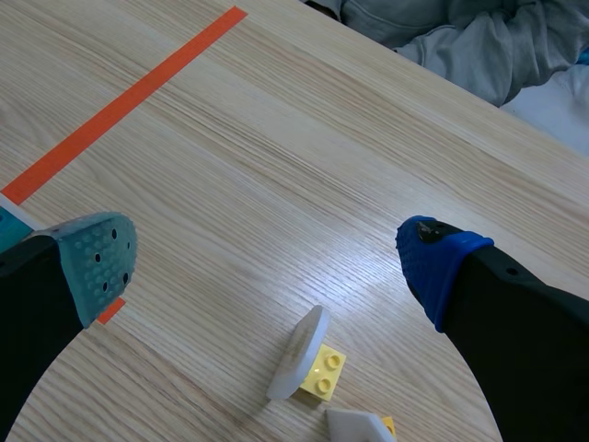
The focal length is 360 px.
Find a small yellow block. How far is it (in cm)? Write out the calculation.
Location: (319, 382)
Edges: (313, 395), (336, 351)
Span in the image = sqrt((336 - 313)^2 + (395 - 351)^2) = 50 px
True span: about 3.1 cm
Distance from the camera = focal length * true span / span in the image = 360 * 3.1 / 50 = 22.3 cm
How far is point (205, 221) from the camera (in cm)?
29.3
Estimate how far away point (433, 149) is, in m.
0.367
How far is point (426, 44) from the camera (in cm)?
57.7
